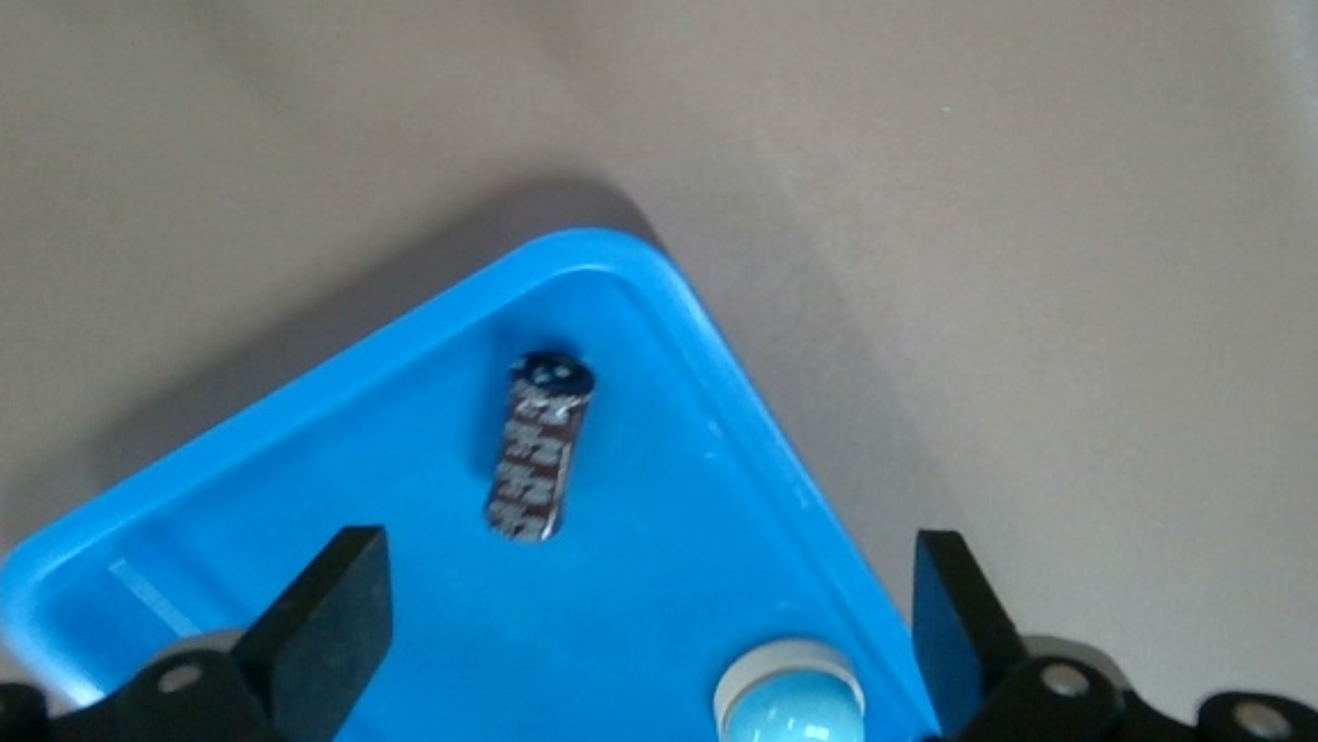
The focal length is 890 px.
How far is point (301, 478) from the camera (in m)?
0.323
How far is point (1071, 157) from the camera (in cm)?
32.1
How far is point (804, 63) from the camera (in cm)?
29.8
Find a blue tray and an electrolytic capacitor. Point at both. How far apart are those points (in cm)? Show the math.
Blue tray: pixel (566, 658), depth ≈ 36.7 cm
Electrolytic capacitor: pixel (549, 393), depth ≈ 29.4 cm
Gap across the image ≈ 12.2 cm
Depth gap = 36.7 - 29.4 = 7.3 cm
Total distance = √(gap across the image² + depth gap²) = √(12.2² + 7.3²) = 14.2 cm
